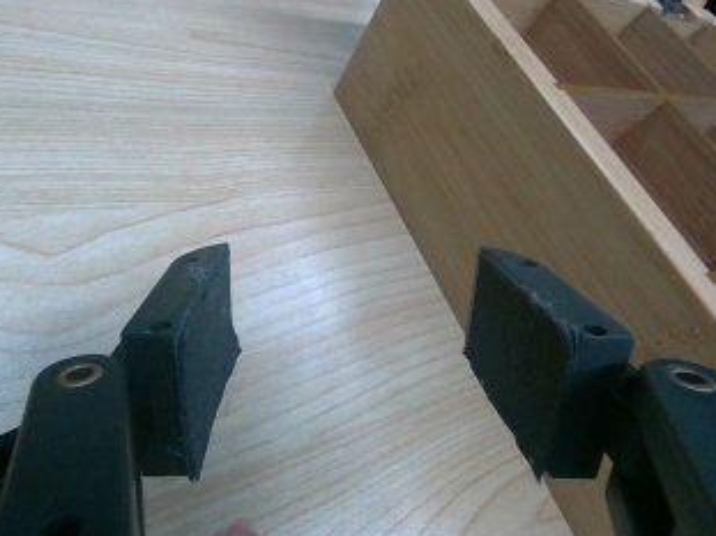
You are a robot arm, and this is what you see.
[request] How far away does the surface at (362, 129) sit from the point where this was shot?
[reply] 0.222 meters
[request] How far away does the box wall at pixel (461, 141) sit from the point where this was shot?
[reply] 0.180 meters
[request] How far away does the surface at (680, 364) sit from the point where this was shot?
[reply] 0.074 meters
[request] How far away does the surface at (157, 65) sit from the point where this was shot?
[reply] 0.196 meters
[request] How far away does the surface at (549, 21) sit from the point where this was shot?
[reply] 0.229 meters
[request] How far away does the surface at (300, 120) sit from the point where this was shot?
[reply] 0.215 meters
